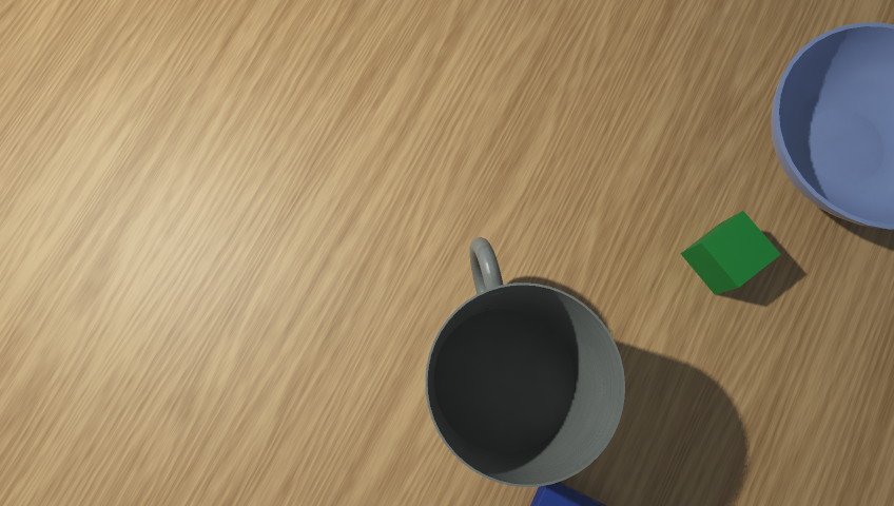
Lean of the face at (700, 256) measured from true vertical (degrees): 0 degrees
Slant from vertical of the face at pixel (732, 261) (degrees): 90 degrees
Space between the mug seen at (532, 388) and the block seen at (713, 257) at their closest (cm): 10.6 centimetres
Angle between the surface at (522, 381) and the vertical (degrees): 90 degrees
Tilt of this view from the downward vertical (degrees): 11 degrees
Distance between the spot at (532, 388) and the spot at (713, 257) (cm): 14.6 centimetres
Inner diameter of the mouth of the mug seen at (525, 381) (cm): 9.6 centimetres
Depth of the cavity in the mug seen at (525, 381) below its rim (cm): 11.3 centimetres
